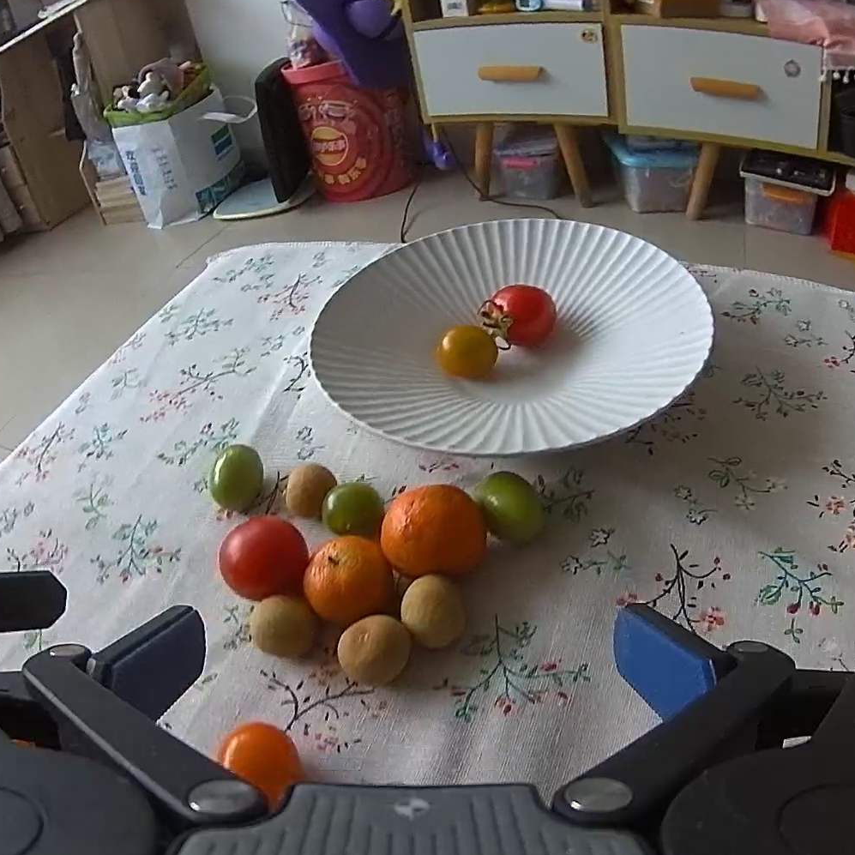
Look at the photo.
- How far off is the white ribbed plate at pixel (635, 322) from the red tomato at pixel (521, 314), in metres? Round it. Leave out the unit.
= 0.06
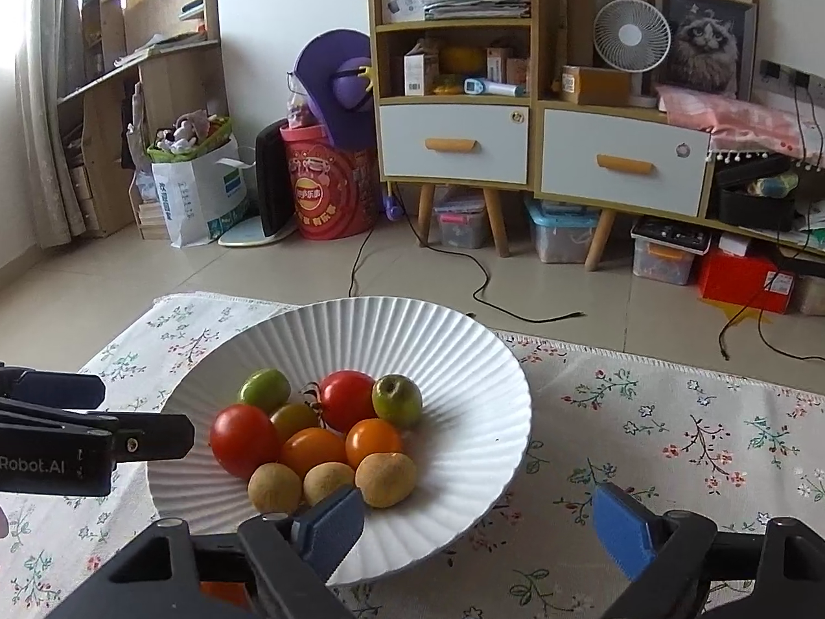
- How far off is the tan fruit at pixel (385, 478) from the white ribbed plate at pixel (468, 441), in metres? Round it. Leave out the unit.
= 0.05
